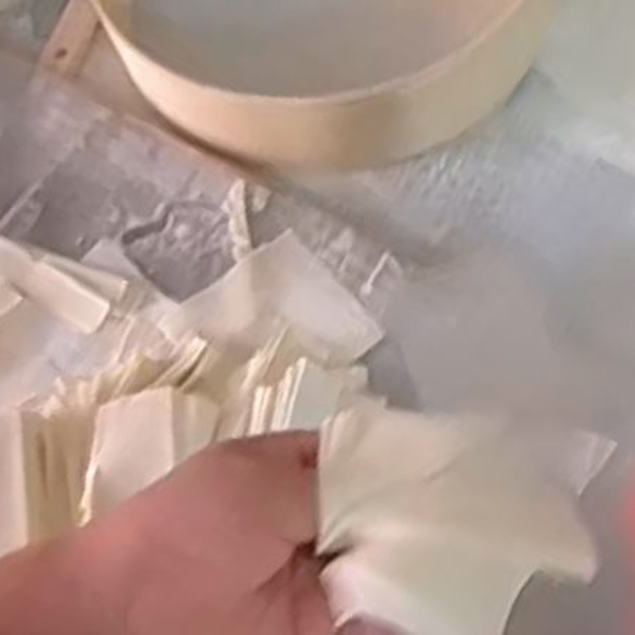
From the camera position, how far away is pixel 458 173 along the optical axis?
0.67m

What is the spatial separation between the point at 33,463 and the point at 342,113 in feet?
0.81

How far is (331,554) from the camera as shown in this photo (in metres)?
0.38

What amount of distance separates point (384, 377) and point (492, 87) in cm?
20.6

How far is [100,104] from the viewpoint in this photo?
710 mm

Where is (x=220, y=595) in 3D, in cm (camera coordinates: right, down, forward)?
(-3.0, 9.0, 37.1)

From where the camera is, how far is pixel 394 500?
1.210 feet

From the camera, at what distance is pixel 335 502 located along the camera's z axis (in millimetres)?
372

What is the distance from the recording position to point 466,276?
2.048 ft

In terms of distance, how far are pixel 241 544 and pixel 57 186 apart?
14.92 inches

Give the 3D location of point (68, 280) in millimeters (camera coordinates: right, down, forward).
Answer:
(-138, -22, 641)

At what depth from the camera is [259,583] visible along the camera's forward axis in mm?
377

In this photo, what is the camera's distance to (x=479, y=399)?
1.916 feet

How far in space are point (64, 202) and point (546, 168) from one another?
294 mm

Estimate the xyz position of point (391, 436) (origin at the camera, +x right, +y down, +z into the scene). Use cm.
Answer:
(2.7, 4.2, 39.1)

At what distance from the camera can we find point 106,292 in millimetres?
639

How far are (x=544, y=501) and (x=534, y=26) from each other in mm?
370
